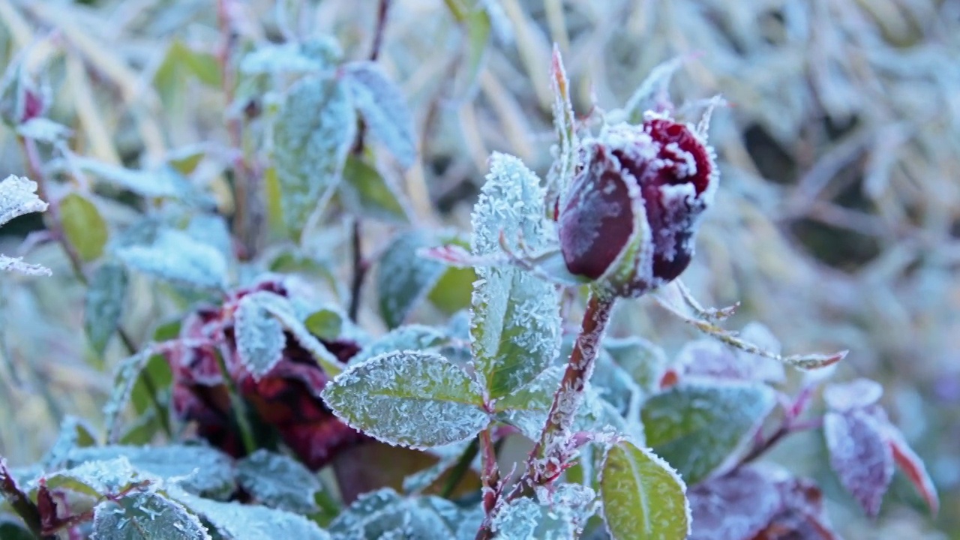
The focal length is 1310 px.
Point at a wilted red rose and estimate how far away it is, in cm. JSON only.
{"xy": [260, 395], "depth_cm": 33.4}
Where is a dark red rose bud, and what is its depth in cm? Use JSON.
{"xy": [637, 205], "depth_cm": 22.4}
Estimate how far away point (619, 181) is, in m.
0.229
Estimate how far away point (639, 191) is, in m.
0.226
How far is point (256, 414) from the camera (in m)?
0.346
